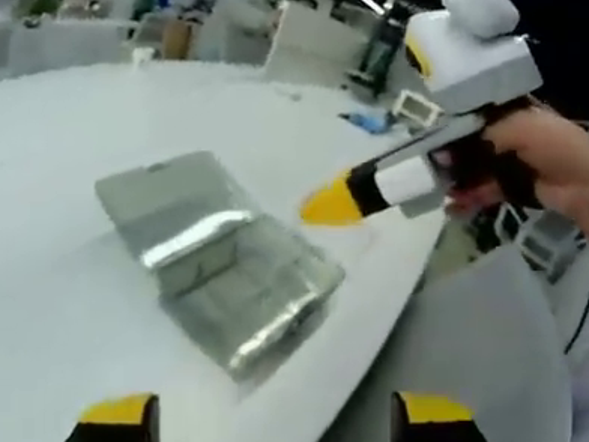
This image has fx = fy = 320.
Input: Depth check: which is nearer the camera, point [317, 409] or point [349, 102]? Answer in a sentence.
Output: Of point [317, 409] and point [349, 102], the lower depth value goes to point [317, 409].
Input: Please determine whether point [62, 251] is closer to the camera than point [331, 33].
Output: yes
Input: Please report the distance between the lens and point [175, 435]. (Unit: inches) Answer in a sentence.
Output: Measured from the camera, point [175, 435] is 7.4 inches away.
Input: ok so point [178, 101] and point [355, 283], which one is further away from the camera in this shot
Answer in a sentence.
Output: In terms of distance to the camera, between point [178, 101] and point [355, 283] the larger belongs to point [178, 101].
Input: Distance between point [331, 33] and point [349, 102] please
(Unit: inches) Answer in a sentence.
Output: The distance of point [331, 33] from point [349, 102] is about 14.3 inches.
Input: Find the real distance, not the image one, between point [62, 251] and point [178, 101]. (Unit: inches) Answer in a sentence.
Output: Going straight from point [62, 251] to point [178, 101] covers 23.3 inches.
